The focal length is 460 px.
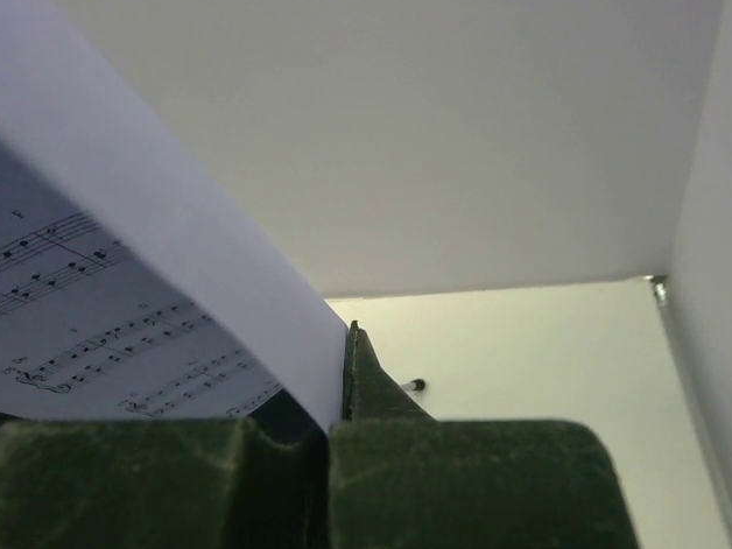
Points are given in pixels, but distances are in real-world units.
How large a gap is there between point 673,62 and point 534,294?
42.6 cm

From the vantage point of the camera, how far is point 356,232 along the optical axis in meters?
0.85

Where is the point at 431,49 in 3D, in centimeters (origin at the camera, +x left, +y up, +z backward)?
(-8.4, 28.6, -57.8)

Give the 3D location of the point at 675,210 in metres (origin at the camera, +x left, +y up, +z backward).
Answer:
(-0.471, 0.098, -0.686)

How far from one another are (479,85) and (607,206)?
0.945 feet

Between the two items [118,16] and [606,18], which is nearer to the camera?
[606,18]

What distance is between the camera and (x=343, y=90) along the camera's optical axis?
0.64 meters

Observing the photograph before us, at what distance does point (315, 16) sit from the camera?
576 millimetres

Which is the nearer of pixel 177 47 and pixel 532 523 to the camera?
pixel 532 523

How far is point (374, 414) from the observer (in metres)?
0.08

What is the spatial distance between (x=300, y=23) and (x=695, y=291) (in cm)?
66.2

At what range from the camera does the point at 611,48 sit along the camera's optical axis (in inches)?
21.24

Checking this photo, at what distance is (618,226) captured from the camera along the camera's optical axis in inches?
28.73

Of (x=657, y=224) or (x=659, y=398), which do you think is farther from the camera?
(x=657, y=224)

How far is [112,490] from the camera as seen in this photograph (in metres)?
0.03

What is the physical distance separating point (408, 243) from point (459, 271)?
0.12 meters

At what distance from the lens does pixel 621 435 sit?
63.8 centimetres

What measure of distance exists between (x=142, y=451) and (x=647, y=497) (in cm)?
72.0

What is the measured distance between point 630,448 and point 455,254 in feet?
1.33

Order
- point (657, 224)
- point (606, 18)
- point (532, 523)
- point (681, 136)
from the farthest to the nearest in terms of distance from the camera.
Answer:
1. point (657, 224)
2. point (681, 136)
3. point (606, 18)
4. point (532, 523)

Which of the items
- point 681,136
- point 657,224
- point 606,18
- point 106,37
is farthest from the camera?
point 657,224

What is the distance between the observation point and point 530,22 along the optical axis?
0.54 metres

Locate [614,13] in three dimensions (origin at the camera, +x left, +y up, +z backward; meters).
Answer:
(-0.283, 0.297, -0.512)
